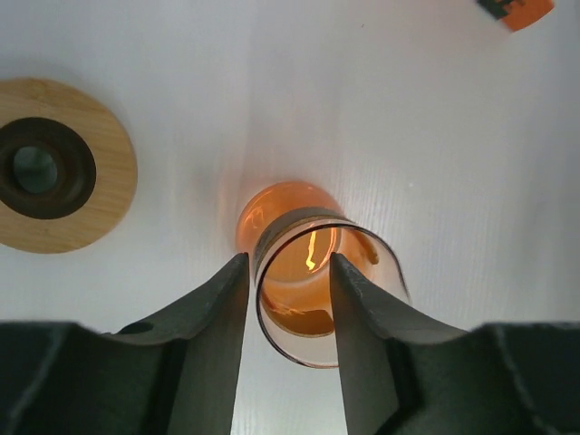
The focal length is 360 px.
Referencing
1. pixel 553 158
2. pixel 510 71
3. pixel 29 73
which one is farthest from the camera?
pixel 553 158

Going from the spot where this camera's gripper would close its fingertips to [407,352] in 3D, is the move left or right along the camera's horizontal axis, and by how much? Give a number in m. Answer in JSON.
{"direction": "right", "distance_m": 0.017}

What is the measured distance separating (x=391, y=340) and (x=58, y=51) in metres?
0.282

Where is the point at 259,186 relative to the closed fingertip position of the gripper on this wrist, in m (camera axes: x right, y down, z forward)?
(-0.024, -0.044, 0.126)

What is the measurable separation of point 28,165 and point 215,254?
0.139m

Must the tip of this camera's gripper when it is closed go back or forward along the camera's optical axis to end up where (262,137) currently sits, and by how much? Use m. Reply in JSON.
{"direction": "forward", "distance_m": 0.120}

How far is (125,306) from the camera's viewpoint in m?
0.274

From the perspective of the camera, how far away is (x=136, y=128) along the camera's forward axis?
0.253 meters

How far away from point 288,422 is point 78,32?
34.9cm

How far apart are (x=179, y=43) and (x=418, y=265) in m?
0.258

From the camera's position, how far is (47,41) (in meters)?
0.235

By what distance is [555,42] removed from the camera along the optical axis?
0.294 metres

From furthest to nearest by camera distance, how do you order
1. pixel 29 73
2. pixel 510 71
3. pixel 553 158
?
pixel 553 158 > pixel 510 71 > pixel 29 73

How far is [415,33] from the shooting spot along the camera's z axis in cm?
27.4

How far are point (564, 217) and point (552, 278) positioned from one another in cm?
5.9

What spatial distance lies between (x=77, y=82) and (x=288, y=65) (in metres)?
0.149

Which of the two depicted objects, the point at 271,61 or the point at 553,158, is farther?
the point at 553,158

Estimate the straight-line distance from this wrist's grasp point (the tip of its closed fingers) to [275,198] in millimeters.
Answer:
127

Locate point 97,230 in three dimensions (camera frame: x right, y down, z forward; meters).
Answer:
(-0.141, 0.007, 0.253)

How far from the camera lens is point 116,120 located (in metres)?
0.244

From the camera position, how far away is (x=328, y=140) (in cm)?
27.7

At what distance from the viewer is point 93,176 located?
245 millimetres

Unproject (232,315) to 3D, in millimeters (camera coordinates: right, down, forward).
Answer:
(-18, 28, 104)

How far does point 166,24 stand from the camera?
0.245 meters

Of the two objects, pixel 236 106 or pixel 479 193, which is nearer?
pixel 236 106

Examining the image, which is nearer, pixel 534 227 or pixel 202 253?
pixel 202 253

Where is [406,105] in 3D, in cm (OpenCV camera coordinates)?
(9.1, -9.2, 28.3)
